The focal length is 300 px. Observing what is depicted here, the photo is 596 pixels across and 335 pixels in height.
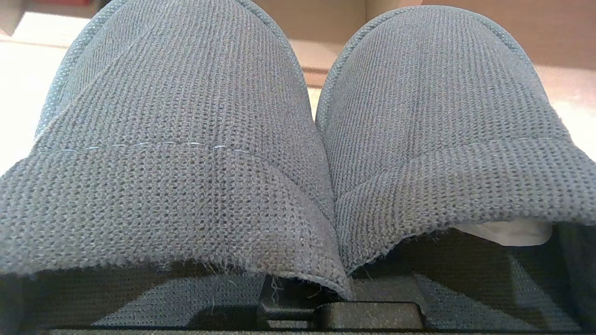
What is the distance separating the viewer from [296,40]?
651 mm

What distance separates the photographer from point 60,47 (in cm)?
67.4

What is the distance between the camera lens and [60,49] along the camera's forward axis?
68.4 cm

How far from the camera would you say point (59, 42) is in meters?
0.659

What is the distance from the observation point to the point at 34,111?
2.236ft
